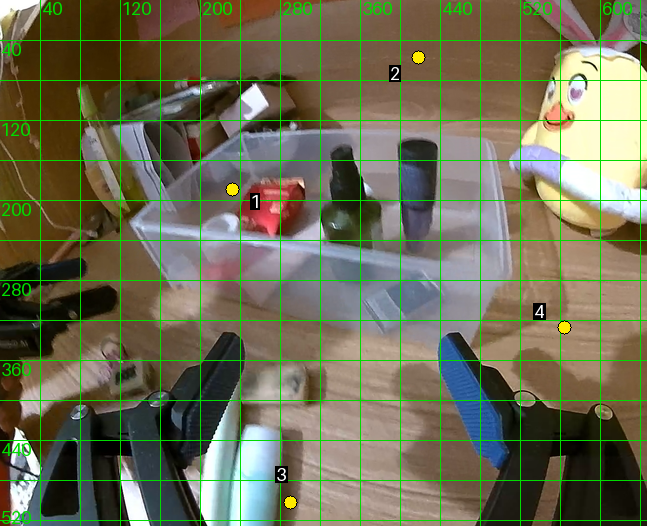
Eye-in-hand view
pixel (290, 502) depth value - 4.8 inches
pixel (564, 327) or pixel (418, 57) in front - pixel (564, 327)
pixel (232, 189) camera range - 12.1 inches
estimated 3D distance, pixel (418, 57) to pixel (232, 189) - 10.2 inches
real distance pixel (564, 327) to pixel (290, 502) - 8.1 inches
